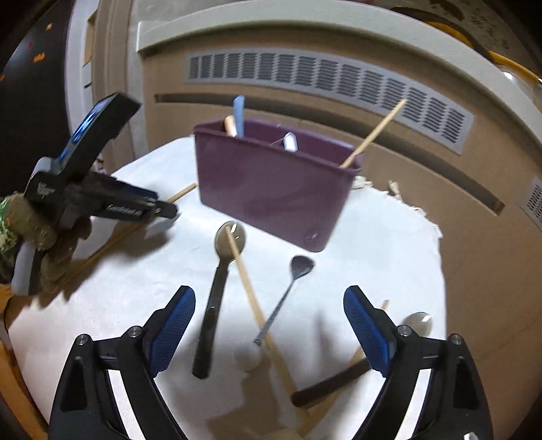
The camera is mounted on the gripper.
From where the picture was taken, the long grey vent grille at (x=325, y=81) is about 271 mm away.
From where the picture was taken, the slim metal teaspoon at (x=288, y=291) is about 191 mm away.
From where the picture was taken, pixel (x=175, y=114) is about 448 mm away.
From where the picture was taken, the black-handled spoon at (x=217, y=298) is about 177 mm away.
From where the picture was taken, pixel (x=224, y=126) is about 250 mm away.
